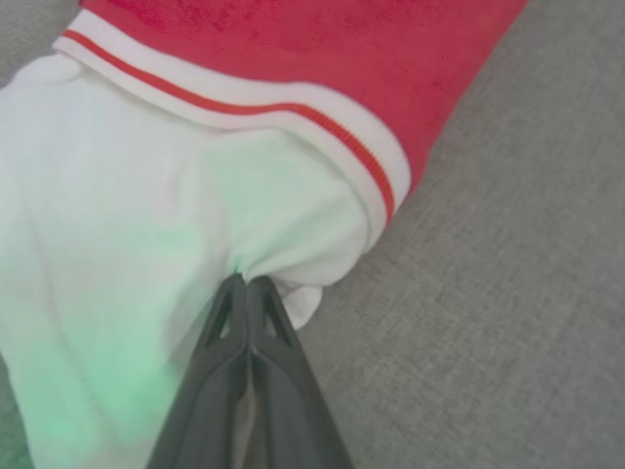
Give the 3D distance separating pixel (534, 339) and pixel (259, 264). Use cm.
7.4 centimeters
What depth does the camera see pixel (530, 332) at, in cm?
10.7 centimeters
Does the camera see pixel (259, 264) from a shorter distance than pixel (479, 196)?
yes
